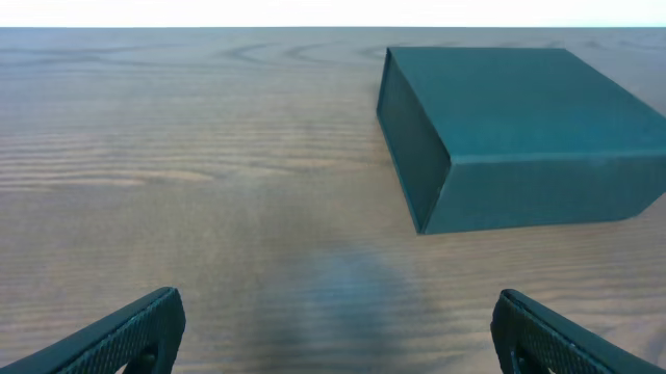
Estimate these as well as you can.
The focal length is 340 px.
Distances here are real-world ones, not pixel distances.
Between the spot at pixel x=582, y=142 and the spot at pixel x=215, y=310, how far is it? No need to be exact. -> 29 centimeters
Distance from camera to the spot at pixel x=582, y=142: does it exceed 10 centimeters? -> yes
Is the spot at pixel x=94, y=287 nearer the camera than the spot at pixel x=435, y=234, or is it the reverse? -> the spot at pixel x=94, y=287
